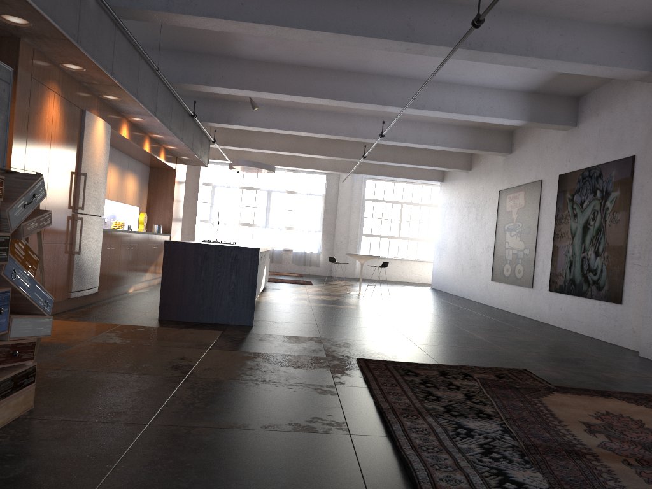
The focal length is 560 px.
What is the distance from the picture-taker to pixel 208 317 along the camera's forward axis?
22.6ft

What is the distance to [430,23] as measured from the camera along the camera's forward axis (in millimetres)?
6504

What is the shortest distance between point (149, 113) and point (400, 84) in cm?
403

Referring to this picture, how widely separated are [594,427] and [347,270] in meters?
17.3

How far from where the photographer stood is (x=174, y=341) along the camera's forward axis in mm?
5486

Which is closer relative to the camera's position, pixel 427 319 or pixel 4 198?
pixel 4 198

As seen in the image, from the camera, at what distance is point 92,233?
7.22 m

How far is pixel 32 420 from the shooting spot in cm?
296

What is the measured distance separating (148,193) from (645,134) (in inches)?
372

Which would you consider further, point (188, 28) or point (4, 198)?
point (188, 28)

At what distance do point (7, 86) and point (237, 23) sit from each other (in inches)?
115

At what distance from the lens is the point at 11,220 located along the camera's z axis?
8.92ft

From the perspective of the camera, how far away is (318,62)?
353 inches

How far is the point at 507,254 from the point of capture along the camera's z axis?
40.4 feet

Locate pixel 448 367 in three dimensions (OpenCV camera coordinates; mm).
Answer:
(930, 1039, 5316)

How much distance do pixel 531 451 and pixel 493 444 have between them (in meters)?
0.21

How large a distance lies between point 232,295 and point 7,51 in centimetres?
337

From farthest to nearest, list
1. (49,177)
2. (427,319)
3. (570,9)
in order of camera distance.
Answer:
(427,319) > (570,9) > (49,177)

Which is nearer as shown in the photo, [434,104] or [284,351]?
[284,351]

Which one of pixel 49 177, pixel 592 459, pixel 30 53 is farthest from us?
pixel 49 177

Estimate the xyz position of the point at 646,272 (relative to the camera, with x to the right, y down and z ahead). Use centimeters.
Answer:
(375, 19, 713)

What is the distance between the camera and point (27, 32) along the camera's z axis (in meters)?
4.99

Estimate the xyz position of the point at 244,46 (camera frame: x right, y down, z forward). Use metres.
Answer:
(-1.60, -3.19, 8.53)
